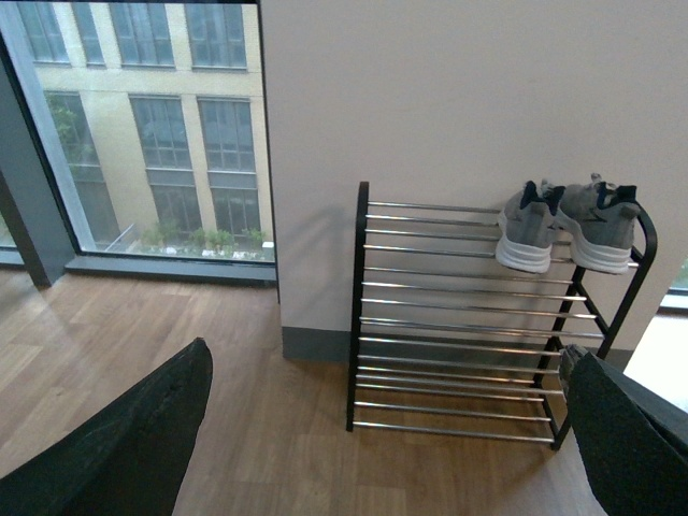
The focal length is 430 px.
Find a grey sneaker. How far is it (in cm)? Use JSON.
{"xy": [598, 212], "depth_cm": 58.5}
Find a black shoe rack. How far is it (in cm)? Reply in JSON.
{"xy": [449, 375], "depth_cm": 101.6}
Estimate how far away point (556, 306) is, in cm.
91.5
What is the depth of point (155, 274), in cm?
148.2
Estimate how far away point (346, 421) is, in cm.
94.3
